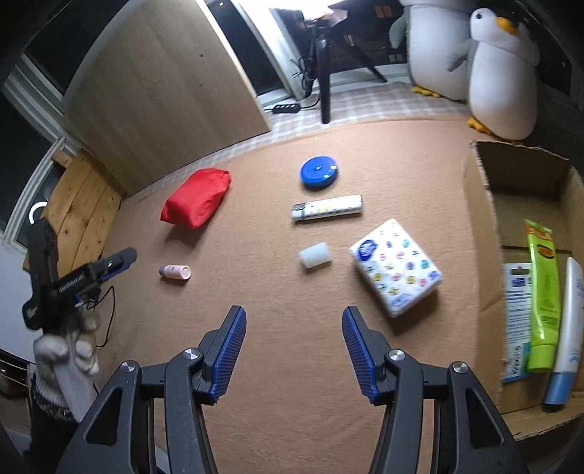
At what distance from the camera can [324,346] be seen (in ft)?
0.652

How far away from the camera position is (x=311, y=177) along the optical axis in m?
0.276

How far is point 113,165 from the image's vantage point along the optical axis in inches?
19.60

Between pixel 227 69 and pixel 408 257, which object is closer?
pixel 408 257

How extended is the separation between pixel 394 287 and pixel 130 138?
65.5cm

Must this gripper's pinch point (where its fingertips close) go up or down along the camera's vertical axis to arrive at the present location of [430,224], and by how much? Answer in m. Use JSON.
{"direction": "up", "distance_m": 0.066}

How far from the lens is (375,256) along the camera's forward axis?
0.186 meters

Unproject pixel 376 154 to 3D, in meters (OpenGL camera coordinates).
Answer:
(0.112, 0.132, -0.267)

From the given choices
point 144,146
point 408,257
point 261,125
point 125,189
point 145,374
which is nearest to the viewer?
point 145,374

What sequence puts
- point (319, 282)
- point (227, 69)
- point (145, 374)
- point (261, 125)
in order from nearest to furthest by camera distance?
point (145, 374)
point (319, 282)
point (227, 69)
point (261, 125)

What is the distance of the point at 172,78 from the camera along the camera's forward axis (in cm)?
29.7

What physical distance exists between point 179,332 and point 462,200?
39.8 centimetres

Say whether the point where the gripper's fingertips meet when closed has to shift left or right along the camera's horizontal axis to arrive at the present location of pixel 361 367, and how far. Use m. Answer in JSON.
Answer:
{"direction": "right", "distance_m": 0.027}

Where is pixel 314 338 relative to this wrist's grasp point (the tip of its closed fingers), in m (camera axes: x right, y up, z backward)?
(0.019, -0.046, -0.077)

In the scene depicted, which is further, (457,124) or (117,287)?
(117,287)

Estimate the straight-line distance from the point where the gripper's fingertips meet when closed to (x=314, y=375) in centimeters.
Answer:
10.2

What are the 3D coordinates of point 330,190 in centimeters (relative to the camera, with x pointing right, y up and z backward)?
(4.6, 7.8, -27.2)

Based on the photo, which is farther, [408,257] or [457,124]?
[457,124]

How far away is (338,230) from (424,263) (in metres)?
0.105

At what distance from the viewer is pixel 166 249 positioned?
0.367 m

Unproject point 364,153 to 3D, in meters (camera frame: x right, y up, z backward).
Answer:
(0.098, 0.137, -0.277)

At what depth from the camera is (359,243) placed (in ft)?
0.655

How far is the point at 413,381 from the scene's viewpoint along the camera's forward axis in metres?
0.061

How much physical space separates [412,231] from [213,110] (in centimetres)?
41.5

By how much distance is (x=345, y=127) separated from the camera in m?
0.314

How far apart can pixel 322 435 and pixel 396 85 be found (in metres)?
0.567
